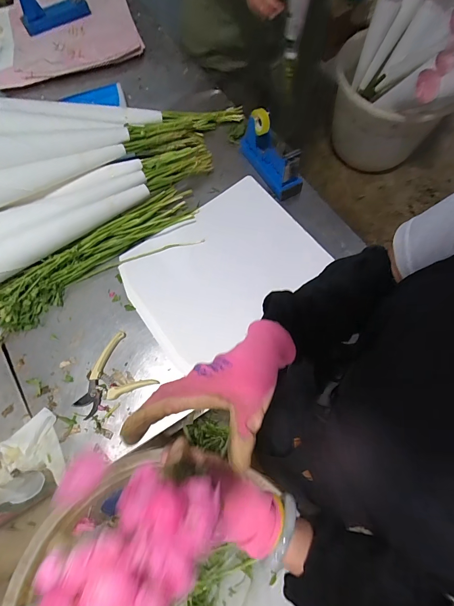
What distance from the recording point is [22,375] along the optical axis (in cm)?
67.4

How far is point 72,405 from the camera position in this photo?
636 millimetres

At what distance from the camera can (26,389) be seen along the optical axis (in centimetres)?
66.1

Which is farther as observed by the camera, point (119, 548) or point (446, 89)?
point (446, 89)

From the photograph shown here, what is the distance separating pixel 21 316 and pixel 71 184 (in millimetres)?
327

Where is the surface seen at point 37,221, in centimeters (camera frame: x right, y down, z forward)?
(-42.9, -18.4, 72.9)

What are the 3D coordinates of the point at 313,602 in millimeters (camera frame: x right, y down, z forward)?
(79, 272, 293)

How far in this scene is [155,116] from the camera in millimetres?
881

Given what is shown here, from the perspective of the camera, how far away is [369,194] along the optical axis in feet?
5.895

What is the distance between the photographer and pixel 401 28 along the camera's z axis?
1.533 meters

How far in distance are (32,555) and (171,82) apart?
1.329 m

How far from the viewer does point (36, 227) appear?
28.59 inches

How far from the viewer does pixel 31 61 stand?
1.014 m

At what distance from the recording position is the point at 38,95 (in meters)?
0.991

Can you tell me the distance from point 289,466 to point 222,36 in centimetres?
115.5

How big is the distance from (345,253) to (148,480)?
0.671 metres

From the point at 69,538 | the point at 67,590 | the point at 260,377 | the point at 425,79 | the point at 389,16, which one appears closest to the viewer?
the point at 67,590

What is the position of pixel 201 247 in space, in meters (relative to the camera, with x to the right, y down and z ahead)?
(-0.059, -0.131, 0.759)

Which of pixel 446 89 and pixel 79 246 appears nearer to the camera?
pixel 79 246

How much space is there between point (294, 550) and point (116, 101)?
1143mm

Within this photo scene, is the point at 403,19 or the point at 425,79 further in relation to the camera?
the point at 403,19

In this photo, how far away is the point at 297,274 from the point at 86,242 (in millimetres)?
489

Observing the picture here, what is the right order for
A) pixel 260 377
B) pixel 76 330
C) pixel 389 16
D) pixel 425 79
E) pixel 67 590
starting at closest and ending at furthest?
pixel 67 590, pixel 260 377, pixel 76 330, pixel 425 79, pixel 389 16
